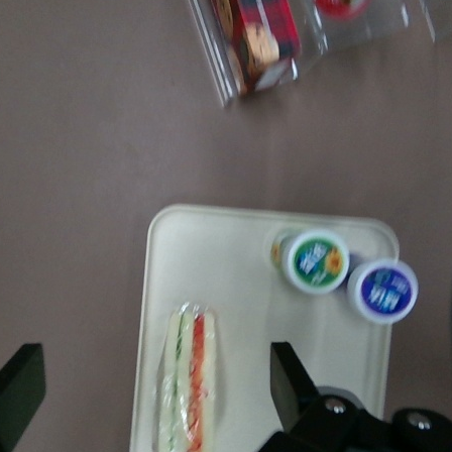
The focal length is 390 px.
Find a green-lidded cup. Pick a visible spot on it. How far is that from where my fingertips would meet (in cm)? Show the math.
Where the fingertips would meet: at (160, 347), depth ~ 15.5 cm
Green-lidded cup: at (318, 262), depth ~ 33.9 cm
Forward = object depth - fingertip depth = 33.9 - 15.5 = 18.4 cm
Right of the fingertips ~ 12.6 cm
Down from the fingertips ~ -1.0 cm
Straight-line distance = sqrt(forward**2 + right**2 + down**2) = sqrt(18.4**2 + 12.6**2 + (-1.0)**2) = 22.3 cm
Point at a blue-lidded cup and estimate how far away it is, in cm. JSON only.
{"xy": [381, 291], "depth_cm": 33.8}
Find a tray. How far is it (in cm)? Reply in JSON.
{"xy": [231, 248], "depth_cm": 42.3}
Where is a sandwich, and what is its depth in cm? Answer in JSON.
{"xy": [191, 379], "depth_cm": 37.1}
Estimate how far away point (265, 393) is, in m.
0.43
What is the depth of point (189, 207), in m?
0.42
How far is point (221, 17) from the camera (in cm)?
35.8
